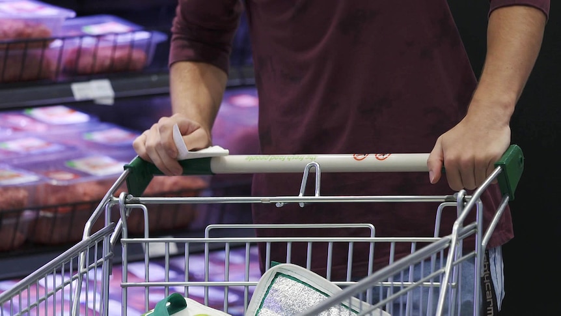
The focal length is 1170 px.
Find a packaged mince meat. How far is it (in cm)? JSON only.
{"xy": [107, 45], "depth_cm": 226.9}
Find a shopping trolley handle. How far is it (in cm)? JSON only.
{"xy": [326, 164], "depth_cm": 149.3}
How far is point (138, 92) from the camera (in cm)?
225.8
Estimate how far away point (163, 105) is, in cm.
233.6
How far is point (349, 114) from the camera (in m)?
1.65
